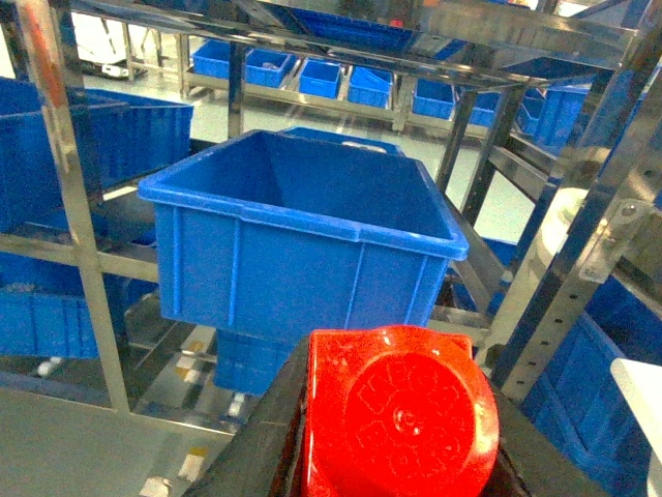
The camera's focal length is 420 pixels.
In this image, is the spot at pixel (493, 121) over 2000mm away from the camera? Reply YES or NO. NO
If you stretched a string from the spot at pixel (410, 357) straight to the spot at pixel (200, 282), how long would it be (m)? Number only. 0.444
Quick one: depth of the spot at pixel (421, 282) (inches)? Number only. 17.8
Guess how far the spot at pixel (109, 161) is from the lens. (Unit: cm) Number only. 87.6
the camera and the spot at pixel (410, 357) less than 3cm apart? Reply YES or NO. NO
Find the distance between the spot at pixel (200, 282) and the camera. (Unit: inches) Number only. 18.8
